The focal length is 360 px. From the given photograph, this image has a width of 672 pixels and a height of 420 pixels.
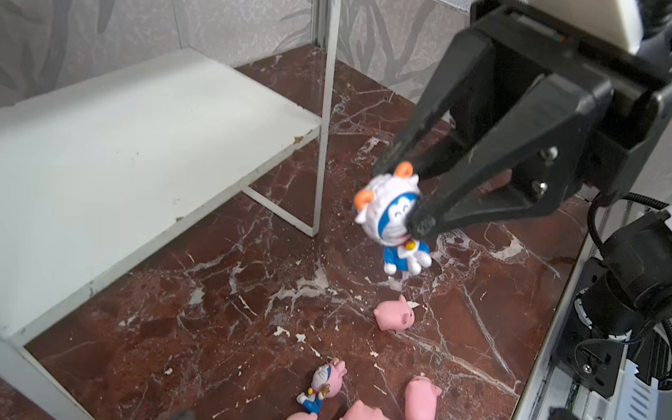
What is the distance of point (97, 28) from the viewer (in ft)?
1.961

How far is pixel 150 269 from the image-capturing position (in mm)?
430

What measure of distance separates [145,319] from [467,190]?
369mm

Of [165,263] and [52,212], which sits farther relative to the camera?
[165,263]

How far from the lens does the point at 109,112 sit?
0.342 metres

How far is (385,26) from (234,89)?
21.40 inches

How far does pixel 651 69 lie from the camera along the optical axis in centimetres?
12.2

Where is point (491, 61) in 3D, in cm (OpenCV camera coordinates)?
(7.2, -6.4, 16.0)

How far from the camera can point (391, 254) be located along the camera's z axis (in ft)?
0.562

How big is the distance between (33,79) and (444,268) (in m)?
0.637

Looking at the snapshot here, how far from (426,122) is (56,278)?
0.754 ft

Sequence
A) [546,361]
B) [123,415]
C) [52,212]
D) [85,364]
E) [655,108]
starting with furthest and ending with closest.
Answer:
[546,361] > [85,364] > [123,415] > [52,212] > [655,108]

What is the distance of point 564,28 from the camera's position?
0.145m

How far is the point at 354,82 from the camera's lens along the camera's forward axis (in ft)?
2.567

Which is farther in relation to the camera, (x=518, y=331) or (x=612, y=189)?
(x=518, y=331)

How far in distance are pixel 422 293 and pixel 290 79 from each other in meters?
0.514

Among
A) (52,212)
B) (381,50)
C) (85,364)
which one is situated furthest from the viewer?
(381,50)

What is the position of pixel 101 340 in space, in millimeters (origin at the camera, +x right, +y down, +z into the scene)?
(-227, 121, 371)

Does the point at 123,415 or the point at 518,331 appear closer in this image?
the point at 123,415

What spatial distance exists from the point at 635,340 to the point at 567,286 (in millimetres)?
96

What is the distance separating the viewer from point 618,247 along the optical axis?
354 mm

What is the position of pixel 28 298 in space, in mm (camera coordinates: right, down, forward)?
(-172, 48, 219)

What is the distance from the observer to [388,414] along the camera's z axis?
1.122ft
